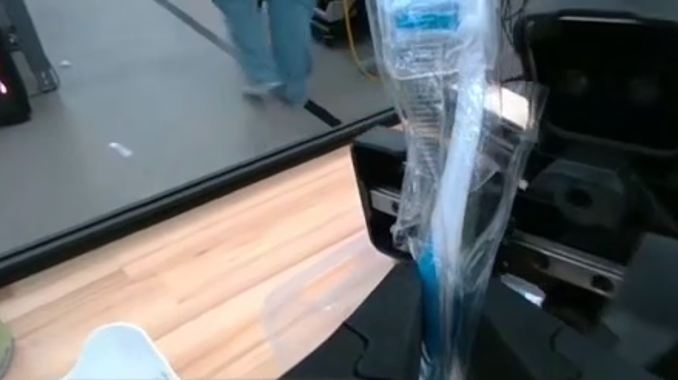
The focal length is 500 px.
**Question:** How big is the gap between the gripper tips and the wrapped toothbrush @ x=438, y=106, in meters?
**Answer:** 0.040 m

